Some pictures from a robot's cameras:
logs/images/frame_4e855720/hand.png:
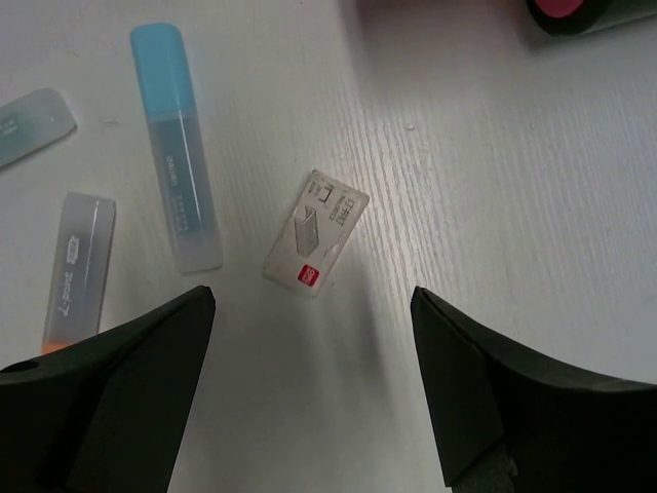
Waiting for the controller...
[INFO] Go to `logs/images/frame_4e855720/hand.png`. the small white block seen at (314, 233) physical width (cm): 3.0
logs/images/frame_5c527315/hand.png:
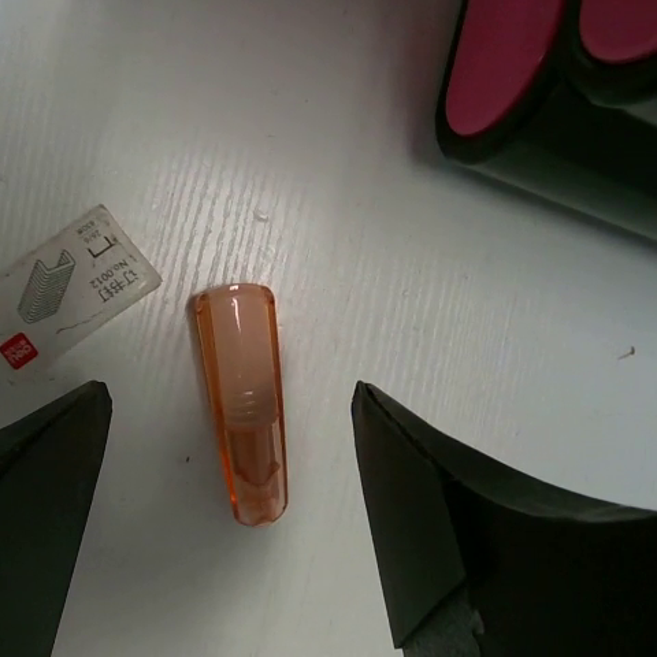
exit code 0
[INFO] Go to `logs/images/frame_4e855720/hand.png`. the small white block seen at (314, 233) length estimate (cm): 5.5
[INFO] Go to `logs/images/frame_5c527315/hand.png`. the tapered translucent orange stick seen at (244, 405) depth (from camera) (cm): 17.9
